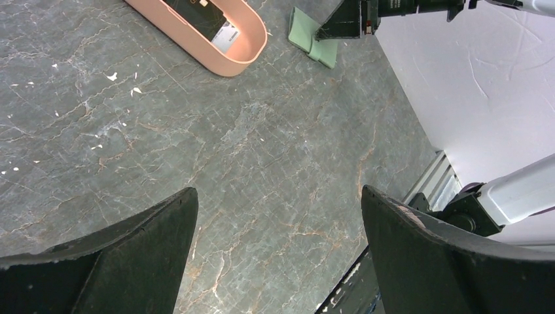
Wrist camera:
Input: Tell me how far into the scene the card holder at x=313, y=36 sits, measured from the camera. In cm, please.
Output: About 49.6 cm.
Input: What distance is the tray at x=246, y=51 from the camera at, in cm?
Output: About 39.6 cm.
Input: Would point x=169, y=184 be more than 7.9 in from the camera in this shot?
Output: Yes.
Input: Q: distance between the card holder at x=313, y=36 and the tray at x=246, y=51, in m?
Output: About 0.160 m.
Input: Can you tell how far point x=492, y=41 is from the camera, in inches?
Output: About 22.6 in.
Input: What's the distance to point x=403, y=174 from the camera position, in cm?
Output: About 57.7 cm.
